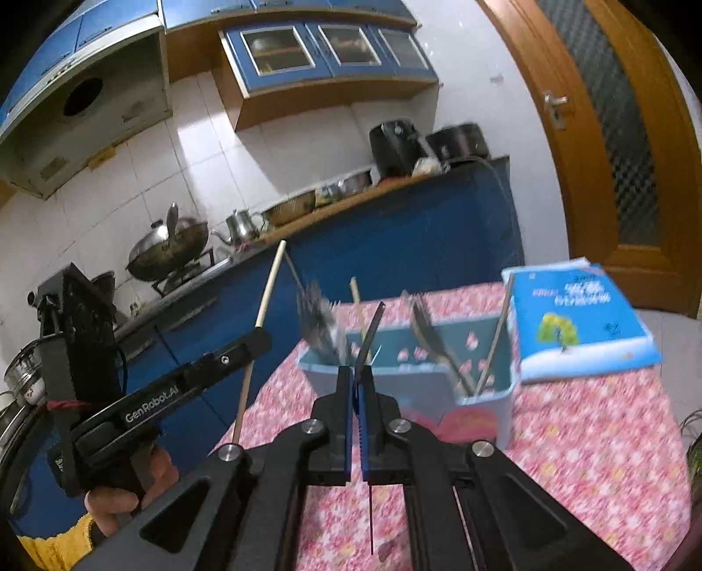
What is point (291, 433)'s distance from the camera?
0.074 meters

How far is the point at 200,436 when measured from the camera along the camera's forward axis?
59.7cm

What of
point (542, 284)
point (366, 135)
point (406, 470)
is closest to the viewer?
point (406, 470)

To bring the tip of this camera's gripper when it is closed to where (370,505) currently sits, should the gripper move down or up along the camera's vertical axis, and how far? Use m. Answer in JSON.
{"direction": "down", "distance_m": 0.140}

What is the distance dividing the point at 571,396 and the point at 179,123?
4.712 feet

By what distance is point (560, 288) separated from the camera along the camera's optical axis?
335mm

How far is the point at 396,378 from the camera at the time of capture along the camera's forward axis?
189 mm

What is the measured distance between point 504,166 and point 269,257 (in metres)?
1.247

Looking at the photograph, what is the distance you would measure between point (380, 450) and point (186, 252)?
80.0 centimetres

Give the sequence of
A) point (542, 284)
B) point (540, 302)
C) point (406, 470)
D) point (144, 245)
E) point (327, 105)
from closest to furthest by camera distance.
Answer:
point (406, 470)
point (540, 302)
point (542, 284)
point (144, 245)
point (327, 105)

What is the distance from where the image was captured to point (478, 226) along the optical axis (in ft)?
3.365

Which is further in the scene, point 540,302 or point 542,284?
point 542,284

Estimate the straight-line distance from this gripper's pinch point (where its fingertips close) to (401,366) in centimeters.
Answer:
14.7

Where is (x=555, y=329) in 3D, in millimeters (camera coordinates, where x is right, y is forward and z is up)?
(255, 267, -29)

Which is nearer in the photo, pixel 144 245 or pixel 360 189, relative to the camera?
pixel 144 245

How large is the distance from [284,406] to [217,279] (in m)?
0.358

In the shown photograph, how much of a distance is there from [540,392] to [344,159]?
1.302 meters

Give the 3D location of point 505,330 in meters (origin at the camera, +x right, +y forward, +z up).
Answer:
(0.122, 0.189, -0.020)

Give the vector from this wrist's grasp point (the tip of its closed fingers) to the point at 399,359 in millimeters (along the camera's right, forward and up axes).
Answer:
(46, 133, -17)

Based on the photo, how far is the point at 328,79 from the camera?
78.8 cm

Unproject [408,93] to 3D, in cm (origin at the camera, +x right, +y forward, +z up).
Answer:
(33.4, 119.7, 124.8)

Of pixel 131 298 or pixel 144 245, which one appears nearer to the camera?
pixel 144 245

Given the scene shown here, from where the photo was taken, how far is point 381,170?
44.78 inches

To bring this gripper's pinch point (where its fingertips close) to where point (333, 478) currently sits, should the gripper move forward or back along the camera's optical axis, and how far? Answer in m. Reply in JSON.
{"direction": "back", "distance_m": 0.062}

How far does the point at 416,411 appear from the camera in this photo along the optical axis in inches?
7.79

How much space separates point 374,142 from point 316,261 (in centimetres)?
74.7

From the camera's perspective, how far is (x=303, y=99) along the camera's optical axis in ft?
2.943
